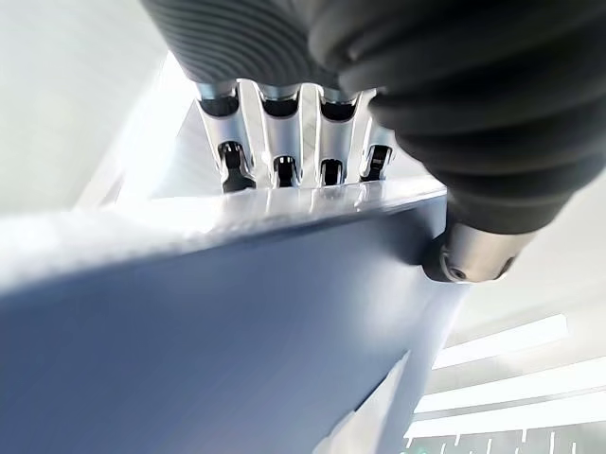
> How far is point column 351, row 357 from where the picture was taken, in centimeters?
12.8
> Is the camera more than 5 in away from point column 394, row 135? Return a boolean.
false
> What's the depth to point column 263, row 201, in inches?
4.0
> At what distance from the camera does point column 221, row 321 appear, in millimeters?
75
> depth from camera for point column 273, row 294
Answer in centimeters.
8.4
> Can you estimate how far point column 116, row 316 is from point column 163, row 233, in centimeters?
2.6
